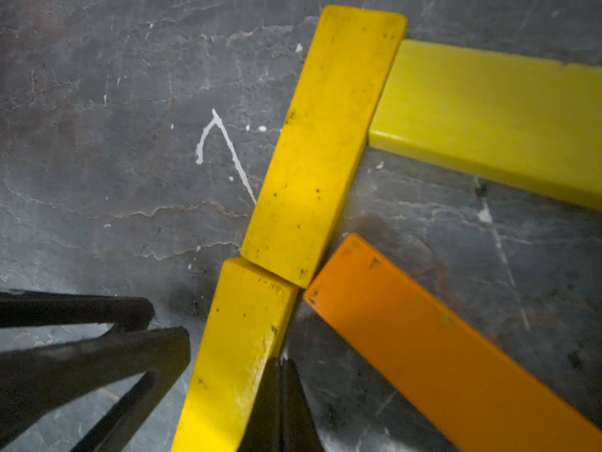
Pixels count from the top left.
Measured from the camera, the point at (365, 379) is 96 mm away.
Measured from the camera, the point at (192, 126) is 120 mm away.
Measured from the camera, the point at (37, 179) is 151 mm away.
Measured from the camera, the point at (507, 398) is 74 mm away.
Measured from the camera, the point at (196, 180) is 119 mm away.
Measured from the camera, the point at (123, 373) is 75 mm away.
